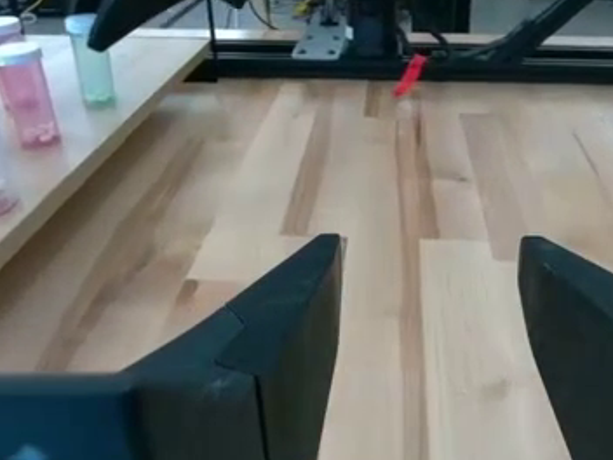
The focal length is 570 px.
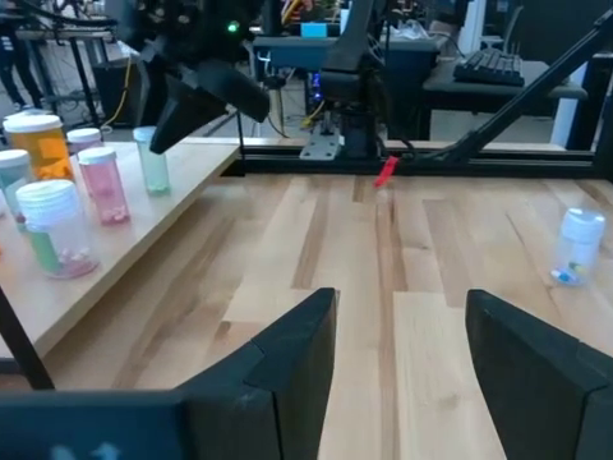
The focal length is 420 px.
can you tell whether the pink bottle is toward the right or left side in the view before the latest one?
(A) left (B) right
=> A
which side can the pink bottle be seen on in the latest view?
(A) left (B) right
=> A
